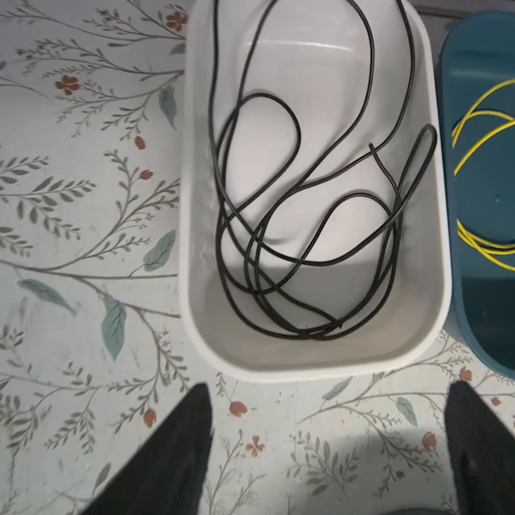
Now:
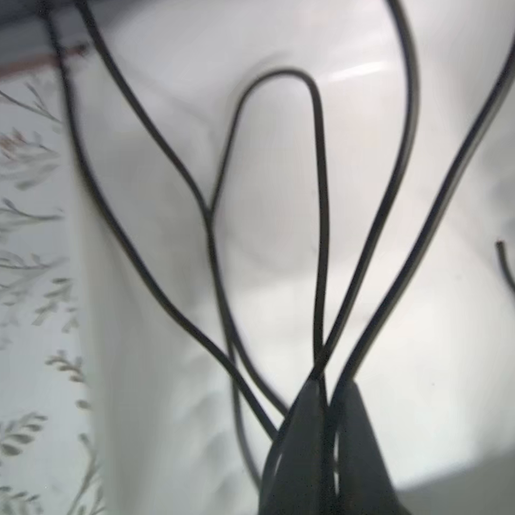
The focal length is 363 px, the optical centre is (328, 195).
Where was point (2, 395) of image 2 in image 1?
[68, 164]
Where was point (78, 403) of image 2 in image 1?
[119, 183]
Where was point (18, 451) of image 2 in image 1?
[71, 200]
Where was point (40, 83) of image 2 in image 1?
out of view
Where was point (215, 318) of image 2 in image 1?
[220, 159]
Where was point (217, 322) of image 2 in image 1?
[220, 162]
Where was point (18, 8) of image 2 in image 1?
out of view
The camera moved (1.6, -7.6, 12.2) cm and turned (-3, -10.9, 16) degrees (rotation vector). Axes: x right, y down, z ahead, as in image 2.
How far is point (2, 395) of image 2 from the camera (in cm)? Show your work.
In image 1: (68, 164)
Lens distortion: small, but non-square pixels can throw off triangulation
Depth by eye: about 16.7 cm
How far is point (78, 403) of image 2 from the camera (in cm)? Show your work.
In image 1: (119, 183)
Lens distortion: small, but non-square pixels can throw off triangulation
Depth by eye: about 16.5 cm
